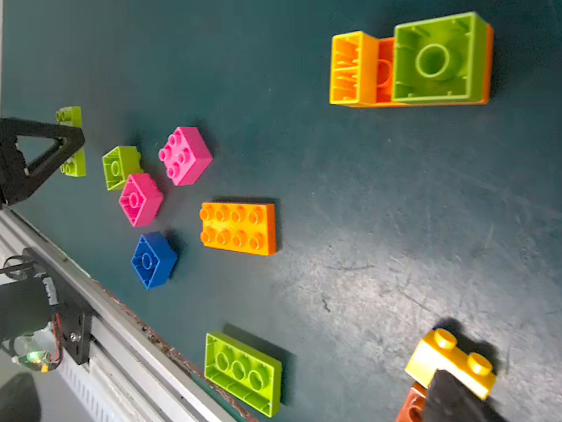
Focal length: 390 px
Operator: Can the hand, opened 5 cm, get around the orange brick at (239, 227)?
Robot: yep
